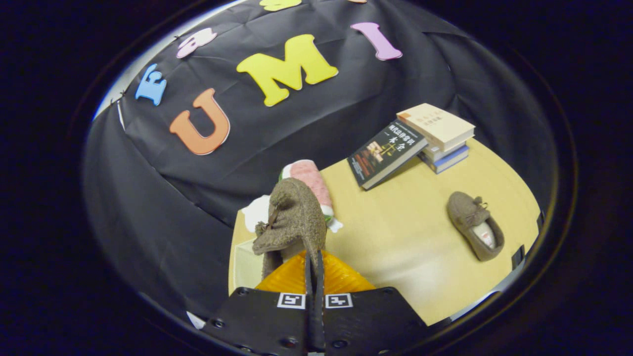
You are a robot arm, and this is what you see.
Prompt: Point to the tan table.
Response: column 405, row 232

Prompt: distance camera the dark book
Response: 0.481 meters

